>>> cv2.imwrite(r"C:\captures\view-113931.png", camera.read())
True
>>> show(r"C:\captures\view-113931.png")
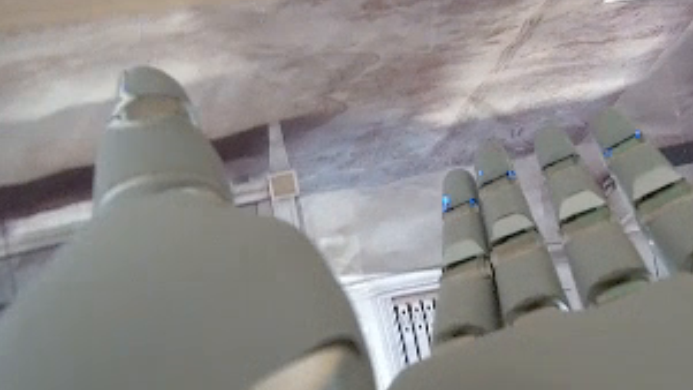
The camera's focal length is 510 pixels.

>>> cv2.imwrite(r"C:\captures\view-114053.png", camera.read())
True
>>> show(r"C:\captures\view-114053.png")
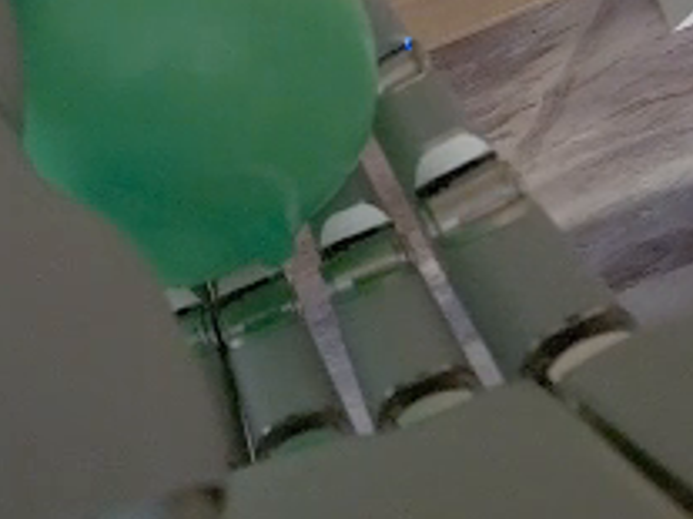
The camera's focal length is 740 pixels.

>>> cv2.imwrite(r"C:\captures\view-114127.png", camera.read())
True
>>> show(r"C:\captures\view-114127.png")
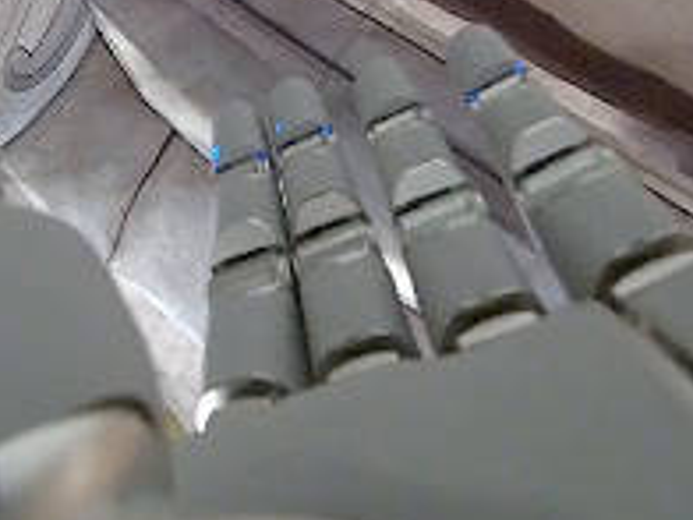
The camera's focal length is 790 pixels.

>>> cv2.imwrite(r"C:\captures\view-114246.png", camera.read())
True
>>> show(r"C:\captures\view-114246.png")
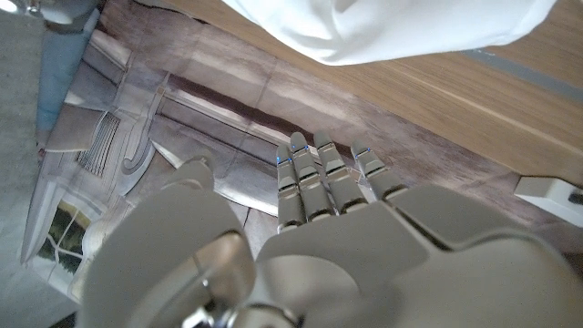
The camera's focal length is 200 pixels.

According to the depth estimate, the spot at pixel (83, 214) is 25.5 in from the camera.
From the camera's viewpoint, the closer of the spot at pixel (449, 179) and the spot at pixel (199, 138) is the spot at pixel (449, 179).
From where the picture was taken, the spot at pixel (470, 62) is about 10.8 in away.
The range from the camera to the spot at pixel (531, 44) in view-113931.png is 19.5 in.
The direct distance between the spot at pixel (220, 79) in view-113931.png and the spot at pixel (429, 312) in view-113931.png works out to 12.1 in.
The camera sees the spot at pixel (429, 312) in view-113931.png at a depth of 20.2 in.
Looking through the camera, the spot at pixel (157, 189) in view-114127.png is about 27.5 in away.
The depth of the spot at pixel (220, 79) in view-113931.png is 22.2 in.
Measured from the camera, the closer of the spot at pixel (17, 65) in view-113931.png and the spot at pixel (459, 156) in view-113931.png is the spot at pixel (459, 156) in view-113931.png.
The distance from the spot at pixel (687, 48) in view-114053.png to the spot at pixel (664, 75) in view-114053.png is 0.9 in.
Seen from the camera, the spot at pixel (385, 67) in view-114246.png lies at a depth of 14.6 in.
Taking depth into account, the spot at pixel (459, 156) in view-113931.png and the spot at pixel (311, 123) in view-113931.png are 6.0 in apart.
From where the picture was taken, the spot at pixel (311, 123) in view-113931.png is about 21.1 in away.
